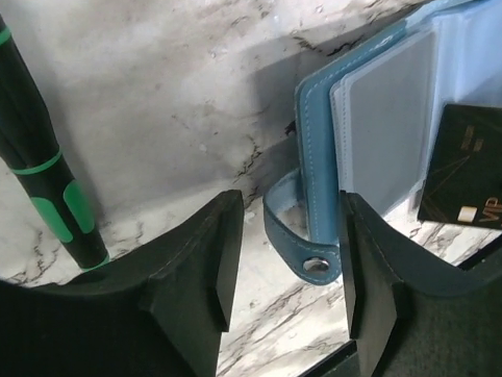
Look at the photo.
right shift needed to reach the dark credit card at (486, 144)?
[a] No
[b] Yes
[b]
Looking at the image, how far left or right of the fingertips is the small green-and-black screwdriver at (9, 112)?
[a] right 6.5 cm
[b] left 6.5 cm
[b]
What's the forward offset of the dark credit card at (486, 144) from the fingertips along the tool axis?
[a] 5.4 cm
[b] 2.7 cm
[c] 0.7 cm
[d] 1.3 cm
[a]
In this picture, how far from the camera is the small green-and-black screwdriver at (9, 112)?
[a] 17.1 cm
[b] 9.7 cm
[b]
